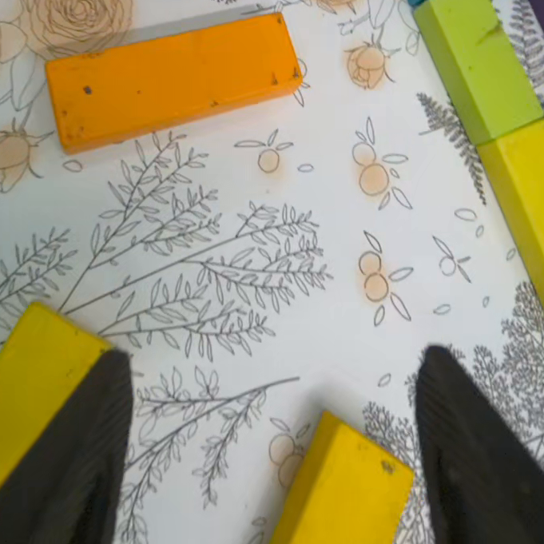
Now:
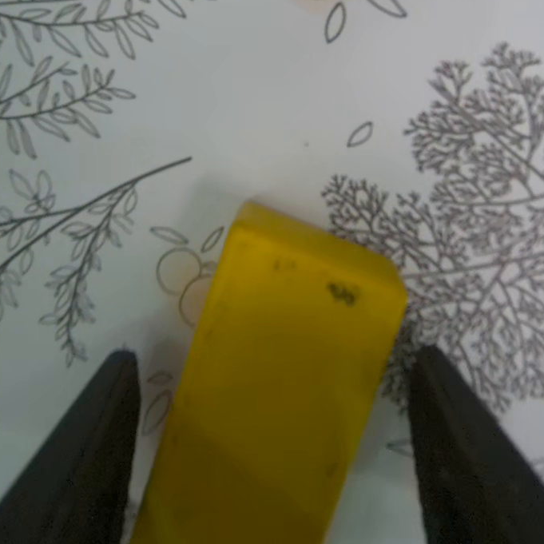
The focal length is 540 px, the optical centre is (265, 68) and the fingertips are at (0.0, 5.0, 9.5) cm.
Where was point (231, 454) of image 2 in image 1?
out of view
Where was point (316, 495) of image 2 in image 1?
out of view
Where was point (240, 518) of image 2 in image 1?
out of view
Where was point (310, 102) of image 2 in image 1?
[362, 357]
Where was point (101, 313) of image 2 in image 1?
[232, 472]
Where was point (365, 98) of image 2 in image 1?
[388, 360]
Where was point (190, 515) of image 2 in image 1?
out of view
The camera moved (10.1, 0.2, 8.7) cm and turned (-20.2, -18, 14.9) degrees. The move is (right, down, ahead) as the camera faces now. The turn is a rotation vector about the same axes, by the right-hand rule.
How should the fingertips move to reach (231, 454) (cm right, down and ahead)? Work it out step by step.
Match in image 1: out of view, so can't triangulate
Depth ≈ 8.6 cm
Right of the camera ≈ -0.6 cm
Down from the camera ≈ 5.8 cm
Offset = (right, down, depth) - fingertips = (-0.6, 5.8, 8.6) - (0.0, 5.0, 9.5) = (-0.6, 0.8, -0.9) cm
Between the fingers? yes
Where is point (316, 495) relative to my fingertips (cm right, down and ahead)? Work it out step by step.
Match in image 1: out of view, so can't triangulate
Depth ≈ 8.5 cm
Right of the camera ≈ 0.8 cm
Down from the camera ≈ 6.3 cm
Offset = (right, down, depth) - fingertips = (0.8, 6.3, 8.5) - (0.0, 5.0, 9.5) = (0.8, 1.3, -1.0) cm
Between the fingers? yes
